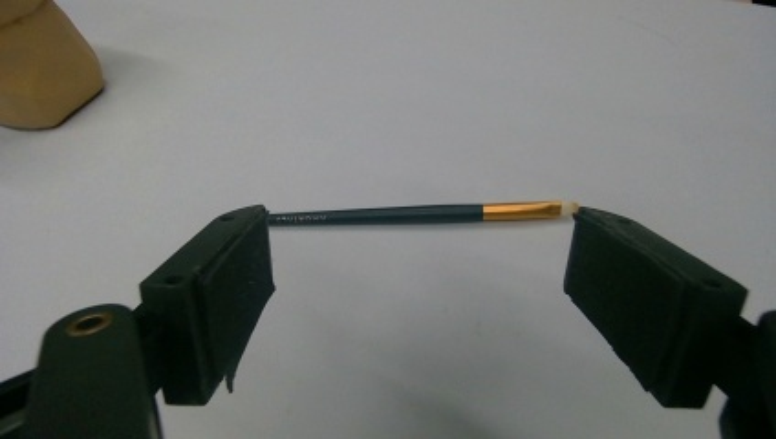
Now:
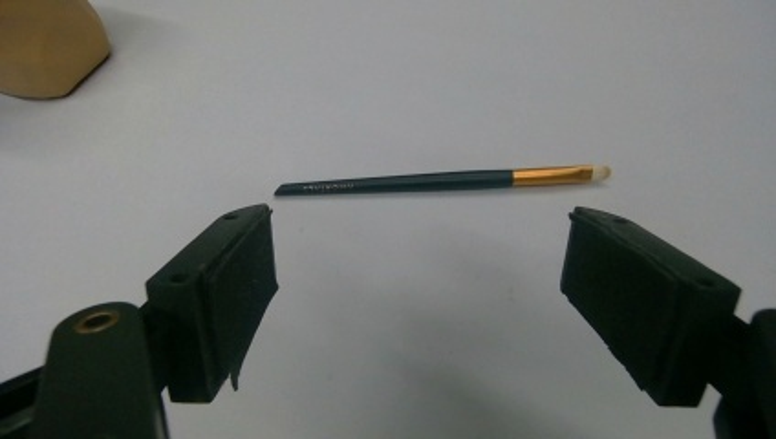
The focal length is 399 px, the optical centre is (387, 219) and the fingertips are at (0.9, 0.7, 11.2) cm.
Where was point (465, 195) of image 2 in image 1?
[437, 229]
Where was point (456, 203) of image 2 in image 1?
[428, 237]
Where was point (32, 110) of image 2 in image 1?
[20, 140]
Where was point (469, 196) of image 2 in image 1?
[441, 230]
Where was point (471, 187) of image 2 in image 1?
[442, 221]
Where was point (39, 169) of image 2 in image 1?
[20, 196]
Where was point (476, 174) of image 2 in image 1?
[448, 208]
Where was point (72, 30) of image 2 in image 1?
[65, 65]
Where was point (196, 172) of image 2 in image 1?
[176, 202]
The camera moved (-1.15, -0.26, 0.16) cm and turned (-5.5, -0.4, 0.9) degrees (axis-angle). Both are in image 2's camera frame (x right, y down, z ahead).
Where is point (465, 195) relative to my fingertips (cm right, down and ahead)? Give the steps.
Match in image 1: (437, 229)
Lens distortion: small
With the camera's turn undone = (437, 229) rotated by (5.5, 0.4, -0.9) degrees = (440, 190)
Disparity in x = 440 - 465 = -25 px
Pixels from centre = 440 - 387 = 53 px
Depth = (focal length * move right - pixels from centre * move ahead) / disparity = (399 * (-1.15) - 53 * 0.16) / (-25) = (-458.85 - 8.48) / (-25) = -467.33 / (-25) = 18.7 cm
Right of the camera = (x - centre x) * depth / focal length = (465 - 387) * 18.7 / 399 = 3.7 cm
Down from the camera = (y - centre y) * depth / focal length = (195 - 219) * 18.7 / 399 = -1.1 cm
From the fingertips = (right, down, depth) - fingertips = (3.7, -1.1, 18.7) - (0.9, 0.7, 11.2) = (2.8, -1.8, 7.5) cm
Would the fingertips close on that exact spot? no
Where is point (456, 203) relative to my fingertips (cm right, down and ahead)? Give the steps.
Match in image 1: (428, 237)
Lens distortion: small
With the camera's turn undone = (428, 237) rotated by (5.5, 0.4, -0.9) degrees = (431, 198)
Disparity in x = 431 - 456 = -25 px
Pixels from centre = 431 - 387 = 44 px
Depth = (focal length * move right - pixels from centre * move ahead) / disparity = (399 * (-1.15) - 44 * 0.16) / (-25) = (-458.85 - 7.04) / (-25) = -465.89 / (-25) = 18.6 cm
Right of the camera = (x - centre x) * depth / focal length = (456 - 387) * 18.6 / 399 = 3.2 cm
Down from the camera = (y - centre y) * depth / focal length = (203 - 219) * 18.6 / 399 = -0.7 cm
From the fingertips = (right, down, depth) - fingertips = (3.2, -0.7, 18.6) - (0.9, 0.7, 11.2) = (2.3, -1.4, 7.4) cm
Would the fingertips close on that exact spot? no
